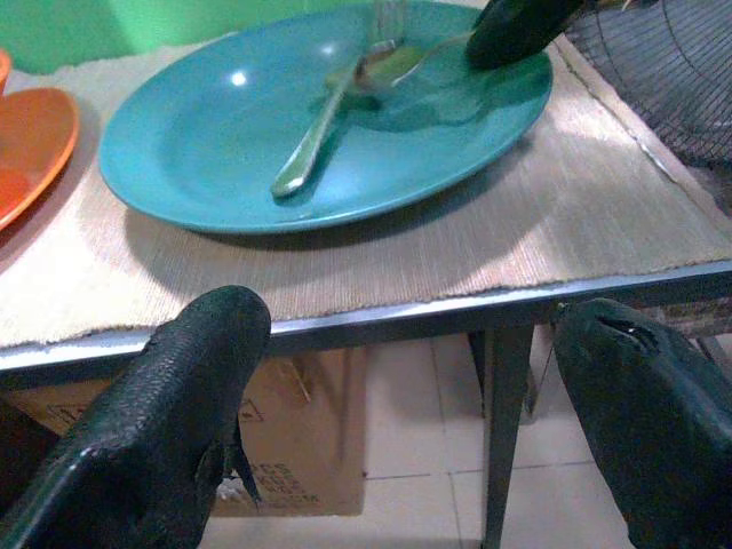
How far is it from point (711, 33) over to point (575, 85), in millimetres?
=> They're about 339 millimetres apart.
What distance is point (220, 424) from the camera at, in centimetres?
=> 7.4 centimetres from the camera.
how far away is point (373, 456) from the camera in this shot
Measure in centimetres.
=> I'd estimate 78.7 centimetres.
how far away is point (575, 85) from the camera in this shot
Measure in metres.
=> That's 0.246 metres.
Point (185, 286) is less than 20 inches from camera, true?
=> yes
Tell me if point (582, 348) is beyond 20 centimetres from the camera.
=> no
